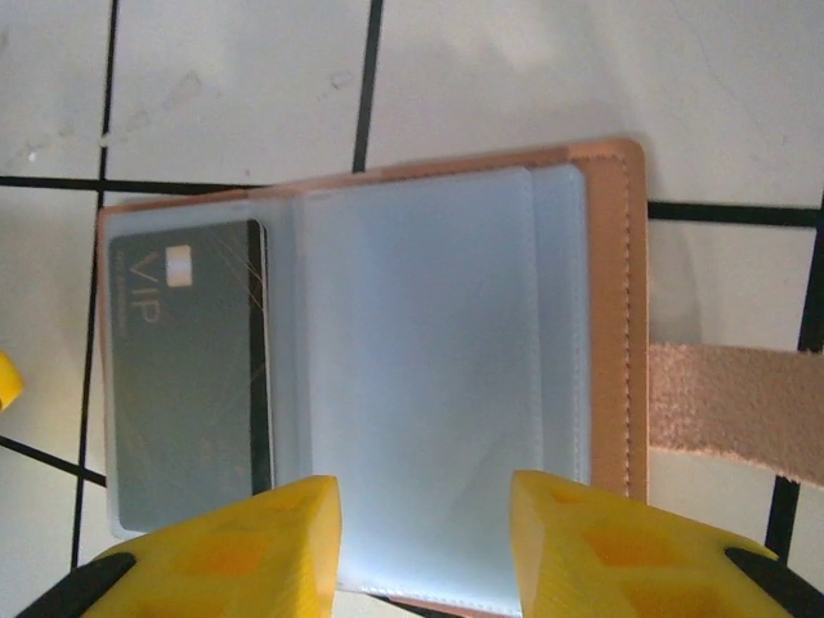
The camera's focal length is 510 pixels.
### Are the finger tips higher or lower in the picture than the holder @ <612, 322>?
Lower.

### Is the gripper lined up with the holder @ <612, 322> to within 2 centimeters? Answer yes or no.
No.

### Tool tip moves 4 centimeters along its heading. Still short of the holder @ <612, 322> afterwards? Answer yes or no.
No.

